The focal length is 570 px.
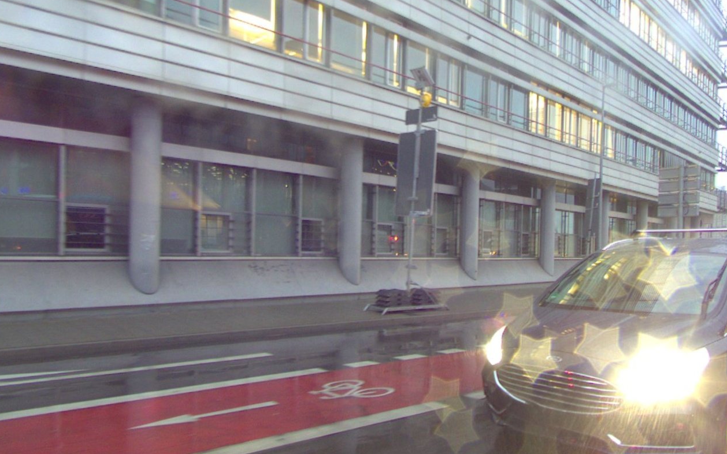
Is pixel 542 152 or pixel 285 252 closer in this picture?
pixel 285 252

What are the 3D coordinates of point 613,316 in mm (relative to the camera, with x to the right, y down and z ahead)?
(1923, 667, 4495)

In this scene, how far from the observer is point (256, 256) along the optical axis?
1424cm

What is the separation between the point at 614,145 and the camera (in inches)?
1089

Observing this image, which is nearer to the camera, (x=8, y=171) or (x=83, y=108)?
(x=8, y=171)

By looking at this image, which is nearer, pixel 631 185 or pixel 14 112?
pixel 14 112

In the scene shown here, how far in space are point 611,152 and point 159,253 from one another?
23538 mm

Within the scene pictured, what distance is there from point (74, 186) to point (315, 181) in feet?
21.5

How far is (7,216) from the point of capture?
10.7m

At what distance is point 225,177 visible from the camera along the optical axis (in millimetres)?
14177

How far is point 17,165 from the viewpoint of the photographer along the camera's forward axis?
10948 mm

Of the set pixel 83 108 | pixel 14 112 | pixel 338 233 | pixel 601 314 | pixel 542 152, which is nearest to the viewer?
pixel 601 314

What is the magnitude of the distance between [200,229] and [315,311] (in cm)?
333

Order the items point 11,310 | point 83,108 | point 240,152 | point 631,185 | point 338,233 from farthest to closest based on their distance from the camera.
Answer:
point 631,185 → point 338,233 → point 240,152 → point 83,108 → point 11,310

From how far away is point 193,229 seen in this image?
1333 cm

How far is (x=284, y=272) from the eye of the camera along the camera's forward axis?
14.4 m

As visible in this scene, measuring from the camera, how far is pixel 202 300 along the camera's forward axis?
487 inches

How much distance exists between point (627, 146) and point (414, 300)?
2071 centimetres

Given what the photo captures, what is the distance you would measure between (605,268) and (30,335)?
8.05 meters

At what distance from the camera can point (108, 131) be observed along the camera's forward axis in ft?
39.2

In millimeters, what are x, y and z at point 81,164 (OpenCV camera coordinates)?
(-5888, -1258, 11787)

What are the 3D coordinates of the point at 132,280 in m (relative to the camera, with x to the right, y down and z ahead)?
(-4.79, 1.06, 11.62)

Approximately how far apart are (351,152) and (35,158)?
779 cm
